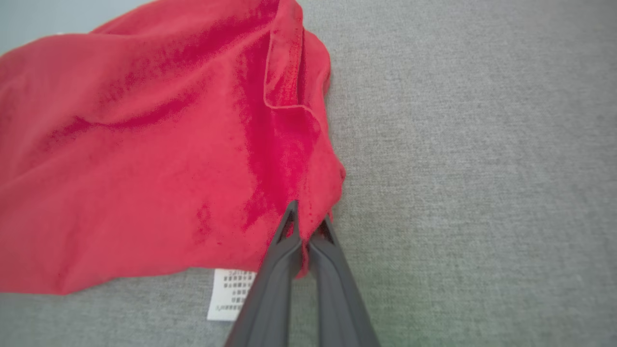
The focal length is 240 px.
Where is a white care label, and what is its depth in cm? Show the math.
Pixel: (232, 280)
Opposite edges: (227, 320), (235, 270)
Size in the image = √((235 − 227)² + (320 − 270)²) = 51 px
Real size ≈ 2.0 cm
Depth = focal length × real size / size in the image = 240 × 2.0 / 51 = 9.4 cm
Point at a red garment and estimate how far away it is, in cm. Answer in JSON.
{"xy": [166, 146], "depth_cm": 13.0}
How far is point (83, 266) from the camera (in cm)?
11.6
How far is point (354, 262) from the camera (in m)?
0.097
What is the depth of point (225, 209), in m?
0.113
